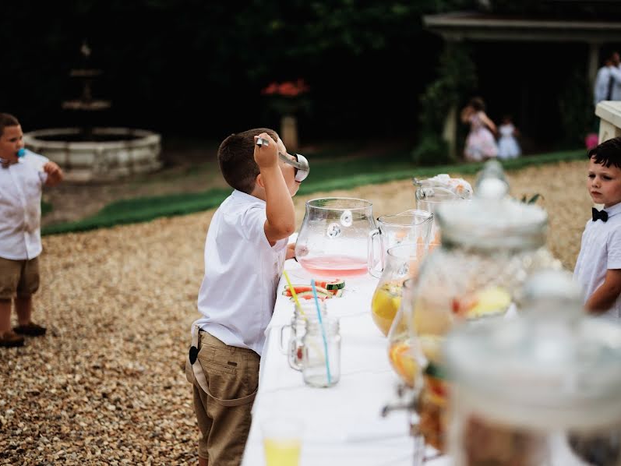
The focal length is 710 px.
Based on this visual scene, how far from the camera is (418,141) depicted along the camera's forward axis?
16527mm

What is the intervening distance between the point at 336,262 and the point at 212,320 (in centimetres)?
55

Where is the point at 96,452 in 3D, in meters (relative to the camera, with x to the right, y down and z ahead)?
(-1.09, 1.11, 3.60)

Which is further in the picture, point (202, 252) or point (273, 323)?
point (202, 252)

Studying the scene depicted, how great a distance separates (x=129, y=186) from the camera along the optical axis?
12.1m

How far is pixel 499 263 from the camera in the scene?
1260 mm

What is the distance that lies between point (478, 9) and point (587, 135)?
4358mm

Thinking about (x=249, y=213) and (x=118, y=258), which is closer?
(x=249, y=213)

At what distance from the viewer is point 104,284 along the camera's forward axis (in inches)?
255

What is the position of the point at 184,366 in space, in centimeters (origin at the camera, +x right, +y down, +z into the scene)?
(-84, 89, 471)

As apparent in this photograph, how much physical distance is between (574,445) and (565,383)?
272mm

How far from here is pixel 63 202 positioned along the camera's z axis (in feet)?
35.2

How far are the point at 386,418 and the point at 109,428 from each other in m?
2.62

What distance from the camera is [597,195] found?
9.23 ft

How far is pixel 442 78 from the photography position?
1374 cm

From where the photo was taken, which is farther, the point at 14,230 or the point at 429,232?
the point at 14,230

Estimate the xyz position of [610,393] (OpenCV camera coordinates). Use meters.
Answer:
(0.39, 0.21, 0.93)

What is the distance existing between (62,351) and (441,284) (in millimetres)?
4128

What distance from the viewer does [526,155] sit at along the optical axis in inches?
555

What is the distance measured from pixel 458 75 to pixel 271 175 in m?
11.9

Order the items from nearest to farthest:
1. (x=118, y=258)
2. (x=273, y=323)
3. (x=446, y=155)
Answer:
1. (x=273, y=323)
2. (x=118, y=258)
3. (x=446, y=155)

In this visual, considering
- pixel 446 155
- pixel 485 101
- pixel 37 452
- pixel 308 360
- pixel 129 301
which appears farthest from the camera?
pixel 485 101

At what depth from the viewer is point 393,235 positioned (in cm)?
267
